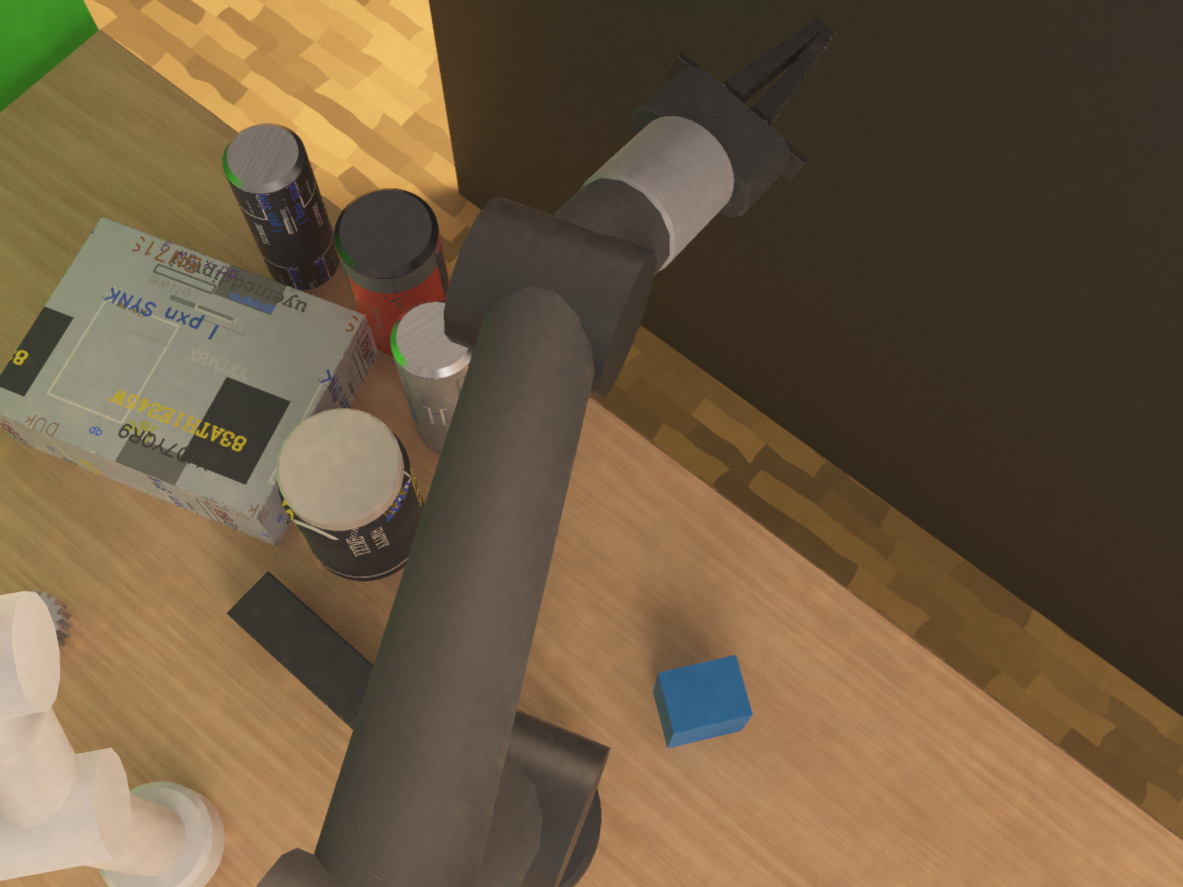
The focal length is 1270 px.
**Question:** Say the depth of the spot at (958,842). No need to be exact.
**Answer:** 78 centimetres.

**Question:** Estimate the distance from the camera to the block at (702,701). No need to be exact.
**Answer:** 75 centimetres.

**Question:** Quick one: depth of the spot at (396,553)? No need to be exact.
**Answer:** 81 centimetres.

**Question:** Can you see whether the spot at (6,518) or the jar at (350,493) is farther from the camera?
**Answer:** The spot at (6,518).

